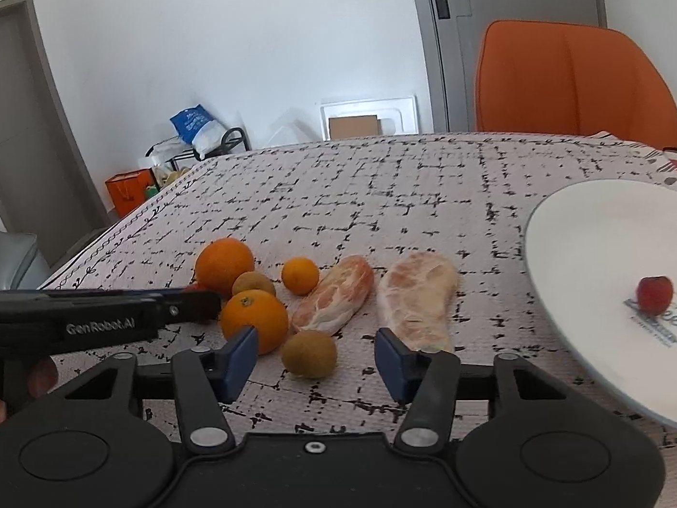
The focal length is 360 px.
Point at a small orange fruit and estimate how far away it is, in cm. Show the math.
Location: (300, 271)
Edge pixels: (287, 288), (312, 262)
Size in pixels = √((312 - 287)² + (288 - 262)²) = 36 px
Physical size ≈ 2.3 cm
Distance from the camera = focal length · physical size / size in pixels = 360 · 2.3 / 36 = 23.0 cm
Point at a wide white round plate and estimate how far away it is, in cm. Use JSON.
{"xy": [597, 237], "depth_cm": 18.5}
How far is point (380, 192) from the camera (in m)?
0.323
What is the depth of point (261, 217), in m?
0.336
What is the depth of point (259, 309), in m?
0.191
